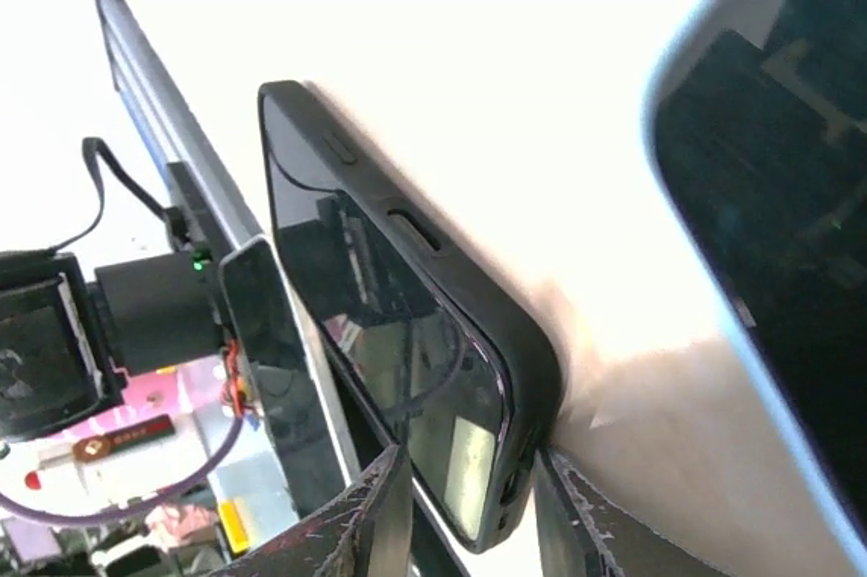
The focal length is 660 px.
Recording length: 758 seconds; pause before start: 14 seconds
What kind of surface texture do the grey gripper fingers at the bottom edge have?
They have a ridged texture of fine lines.

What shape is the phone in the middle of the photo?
It is a rectangle with rounded corners.

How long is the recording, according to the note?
The recording is 758 seconds long.

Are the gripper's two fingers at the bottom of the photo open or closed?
Open, at least partly

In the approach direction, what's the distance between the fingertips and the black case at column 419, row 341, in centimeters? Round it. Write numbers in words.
Three centimetres

